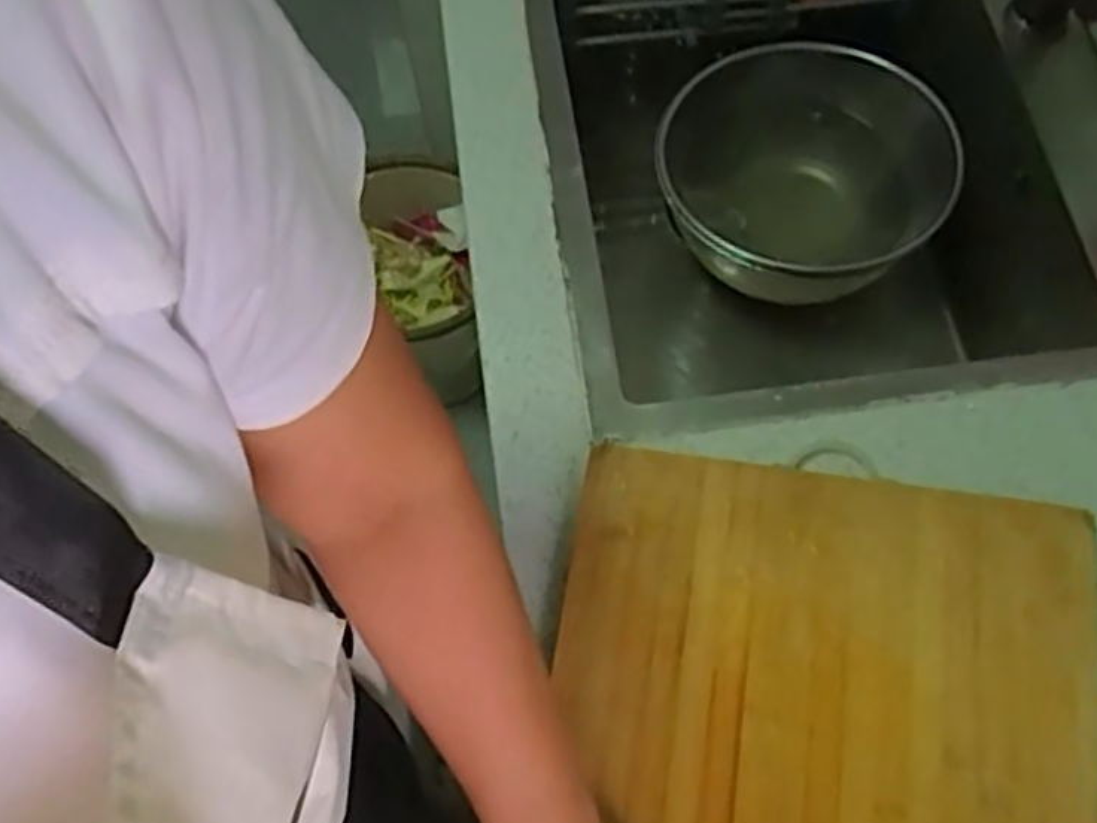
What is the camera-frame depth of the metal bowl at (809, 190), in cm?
83.1
